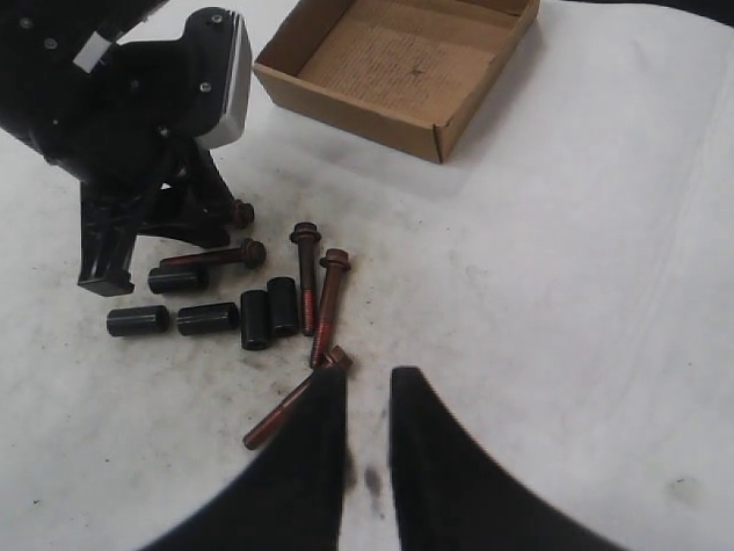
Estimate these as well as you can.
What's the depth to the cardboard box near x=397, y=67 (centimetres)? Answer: 42.4 centimetres, roughly.
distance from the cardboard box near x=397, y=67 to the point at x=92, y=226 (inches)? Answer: It's about 9.9 inches.
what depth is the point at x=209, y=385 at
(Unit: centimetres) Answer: Close to 34.6 centimetres.
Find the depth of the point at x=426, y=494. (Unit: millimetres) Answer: 75 millimetres.
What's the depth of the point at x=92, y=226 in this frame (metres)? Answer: Around 0.283 metres.
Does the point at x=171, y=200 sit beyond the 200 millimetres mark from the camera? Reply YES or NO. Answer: YES.
